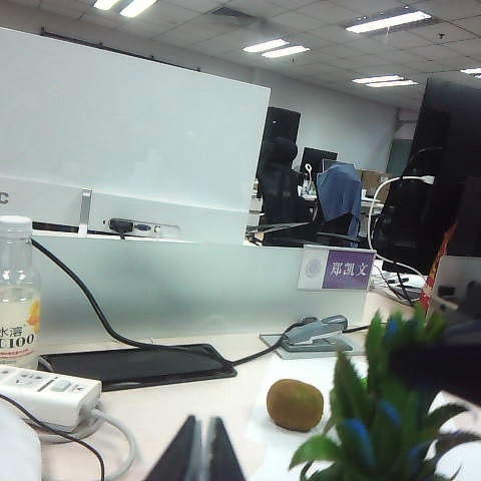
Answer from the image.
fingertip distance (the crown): 160 mm
